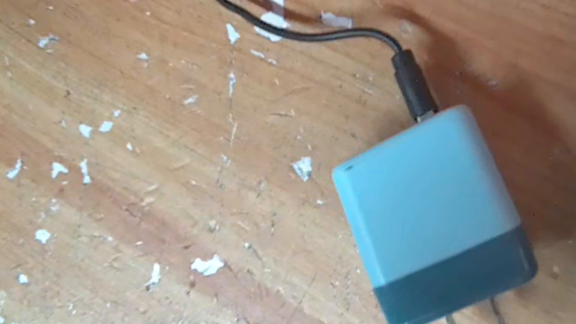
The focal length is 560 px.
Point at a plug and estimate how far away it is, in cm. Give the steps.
Position in the image: (431, 213)
Endpoints: (358, 251), (505, 188)
Apparent size = √((505 − 358)² + (251 − 188)²) = 160 px
Physical size ≈ 3.9 cm
Depth = focal length × physical size ÷ apparent size = 560 × 3.9 ÷ 160 = 13.7 cm
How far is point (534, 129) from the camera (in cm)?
15.7
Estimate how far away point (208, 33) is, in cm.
18.0
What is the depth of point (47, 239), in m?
0.197
